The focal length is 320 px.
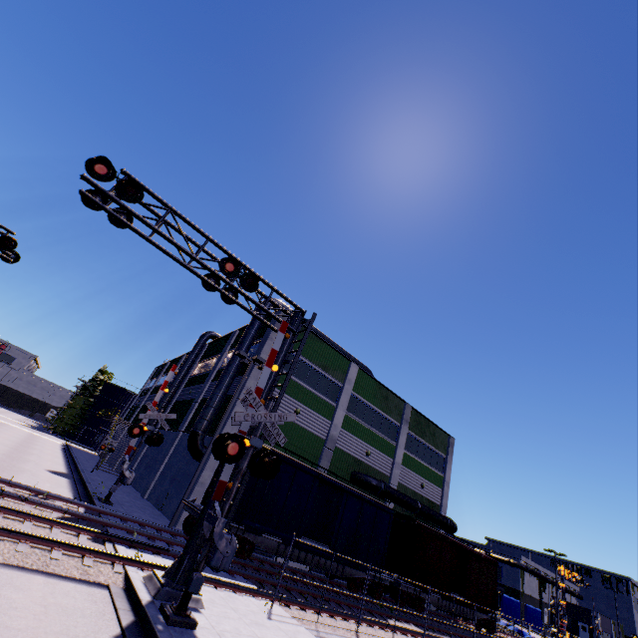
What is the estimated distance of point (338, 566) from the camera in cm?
1716

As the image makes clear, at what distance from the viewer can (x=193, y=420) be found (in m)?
25.3

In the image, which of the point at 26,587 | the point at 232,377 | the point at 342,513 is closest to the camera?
the point at 26,587

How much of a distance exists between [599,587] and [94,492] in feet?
360

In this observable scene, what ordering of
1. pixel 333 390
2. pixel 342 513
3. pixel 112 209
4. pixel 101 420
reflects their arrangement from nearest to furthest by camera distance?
pixel 112 209 → pixel 342 513 → pixel 333 390 → pixel 101 420

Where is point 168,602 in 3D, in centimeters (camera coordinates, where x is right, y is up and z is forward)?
(-358, -678, 762)

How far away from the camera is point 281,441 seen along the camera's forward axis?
929 centimetres

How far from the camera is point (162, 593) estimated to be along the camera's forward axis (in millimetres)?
7473

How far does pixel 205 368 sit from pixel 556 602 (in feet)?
169

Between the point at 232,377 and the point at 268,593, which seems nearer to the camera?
the point at 268,593

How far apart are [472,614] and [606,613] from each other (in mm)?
84276

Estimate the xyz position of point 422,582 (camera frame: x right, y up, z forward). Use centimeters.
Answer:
(664, -1697, 2053)

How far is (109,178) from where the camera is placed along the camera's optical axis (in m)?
8.58

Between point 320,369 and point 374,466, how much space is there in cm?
968

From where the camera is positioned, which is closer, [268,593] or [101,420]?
[268,593]

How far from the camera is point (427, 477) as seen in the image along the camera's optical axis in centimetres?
3109

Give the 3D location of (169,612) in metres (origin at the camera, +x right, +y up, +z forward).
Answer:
(-3.17, -6.24, 6.79)

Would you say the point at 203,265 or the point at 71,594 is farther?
the point at 203,265

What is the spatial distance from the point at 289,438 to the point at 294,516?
6.81m

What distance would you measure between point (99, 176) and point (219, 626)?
454 inches

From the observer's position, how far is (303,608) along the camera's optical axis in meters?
11.6

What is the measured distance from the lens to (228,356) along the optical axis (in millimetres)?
28812

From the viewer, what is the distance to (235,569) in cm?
1248
